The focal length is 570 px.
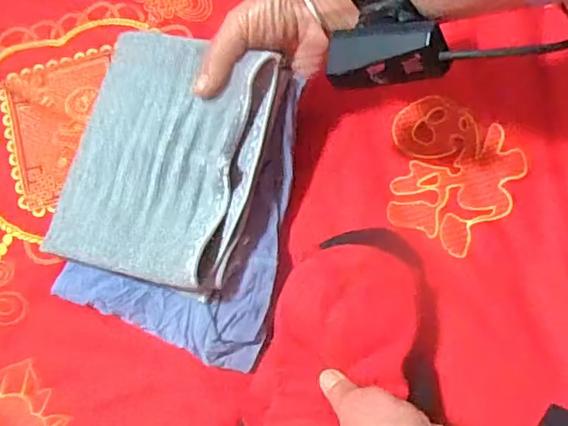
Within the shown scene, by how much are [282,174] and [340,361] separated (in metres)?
0.137

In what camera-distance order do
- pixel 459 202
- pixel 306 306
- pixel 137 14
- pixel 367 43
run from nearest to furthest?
pixel 367 43 → pixel 306 306 → pixel 459 202 → pixel 137 14

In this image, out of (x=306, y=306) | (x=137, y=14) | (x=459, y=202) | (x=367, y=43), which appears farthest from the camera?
(x=137, y=14)

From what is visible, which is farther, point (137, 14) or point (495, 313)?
point (137, 14)

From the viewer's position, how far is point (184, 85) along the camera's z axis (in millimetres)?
386

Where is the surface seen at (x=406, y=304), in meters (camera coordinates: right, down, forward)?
(0.077, 0.058, 0.354)

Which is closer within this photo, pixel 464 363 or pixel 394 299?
pixel 394 299

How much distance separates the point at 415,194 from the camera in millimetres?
429

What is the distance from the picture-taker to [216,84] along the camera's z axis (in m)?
0.376

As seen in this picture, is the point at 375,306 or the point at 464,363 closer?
the point at 375,306

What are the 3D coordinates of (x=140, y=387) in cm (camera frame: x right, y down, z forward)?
(-9.7, 11.8, 38.1)

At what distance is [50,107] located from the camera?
17.74 inches

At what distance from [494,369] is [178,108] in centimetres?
28.4

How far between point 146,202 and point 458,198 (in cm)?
22.9

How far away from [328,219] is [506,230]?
0.436 feet

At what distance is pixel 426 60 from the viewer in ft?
1.045

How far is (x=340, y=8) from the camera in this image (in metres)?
0.361

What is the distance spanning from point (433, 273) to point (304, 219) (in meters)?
0.101

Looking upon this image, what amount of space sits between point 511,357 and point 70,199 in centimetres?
32.7

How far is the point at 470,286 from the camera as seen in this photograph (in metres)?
0.409

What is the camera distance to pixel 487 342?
399 millimetres

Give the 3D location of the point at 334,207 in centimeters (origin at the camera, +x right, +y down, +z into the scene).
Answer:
(3.8, -0.4, 42.3)

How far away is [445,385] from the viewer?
392 millimetres
